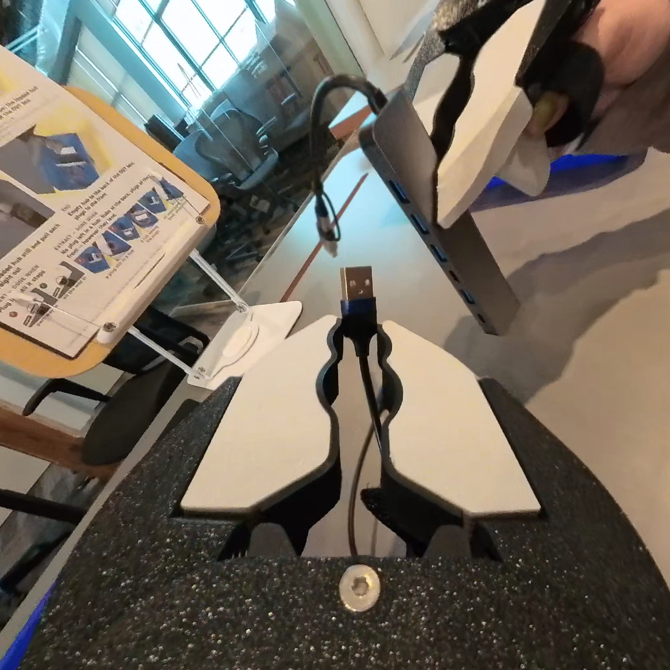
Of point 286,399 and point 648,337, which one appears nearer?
point 286,399

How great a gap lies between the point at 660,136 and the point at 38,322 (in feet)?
1.85

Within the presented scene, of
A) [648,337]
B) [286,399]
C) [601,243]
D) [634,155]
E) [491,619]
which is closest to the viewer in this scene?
[491,619]

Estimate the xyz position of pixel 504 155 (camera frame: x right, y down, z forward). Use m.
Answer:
(0.072, -0.075, 0.145)

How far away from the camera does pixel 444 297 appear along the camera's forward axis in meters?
0.35

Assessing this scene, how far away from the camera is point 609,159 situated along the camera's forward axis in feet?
1.06

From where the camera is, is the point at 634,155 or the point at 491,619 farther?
the point at 634,155

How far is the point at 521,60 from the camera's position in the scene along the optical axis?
0.14 meters

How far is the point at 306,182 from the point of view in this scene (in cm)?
362.7

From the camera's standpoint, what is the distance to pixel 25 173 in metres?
0.44

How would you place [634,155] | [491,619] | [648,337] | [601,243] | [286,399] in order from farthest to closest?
[634,155] > [601,243] > [648,337] > [286,399] > [491,619]

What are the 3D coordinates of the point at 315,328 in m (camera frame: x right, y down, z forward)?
(-0.006, -0.002, 0.117)

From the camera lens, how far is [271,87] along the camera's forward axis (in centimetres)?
381.3

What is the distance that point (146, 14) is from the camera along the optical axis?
4.82m

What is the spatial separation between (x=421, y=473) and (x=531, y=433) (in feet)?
0.09

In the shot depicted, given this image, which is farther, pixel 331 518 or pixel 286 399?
pixel 331 518

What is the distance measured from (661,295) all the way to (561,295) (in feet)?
0.20

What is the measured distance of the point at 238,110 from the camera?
134.59 inches

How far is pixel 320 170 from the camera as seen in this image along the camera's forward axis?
3641 mm

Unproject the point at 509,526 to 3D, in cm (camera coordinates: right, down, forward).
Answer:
(3.0, 3.3, 5.6)

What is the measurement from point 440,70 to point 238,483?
20.7 centimetres

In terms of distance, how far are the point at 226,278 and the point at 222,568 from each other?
337.6 centimetres

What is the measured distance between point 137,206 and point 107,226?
0.05m
